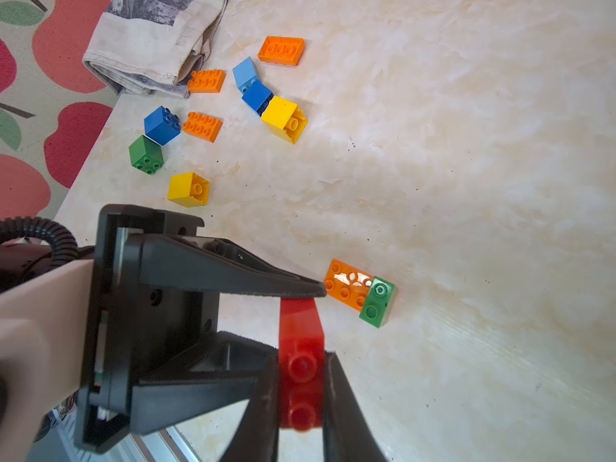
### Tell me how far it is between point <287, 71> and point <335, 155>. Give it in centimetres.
15.1 centimetres

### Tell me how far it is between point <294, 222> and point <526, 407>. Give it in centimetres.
23.1 centimetres

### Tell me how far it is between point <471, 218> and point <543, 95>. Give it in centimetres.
12.1 centimetres

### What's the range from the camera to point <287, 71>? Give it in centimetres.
35.1 centimetres

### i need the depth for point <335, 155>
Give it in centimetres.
29.3 centimetres

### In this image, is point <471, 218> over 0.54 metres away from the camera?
no

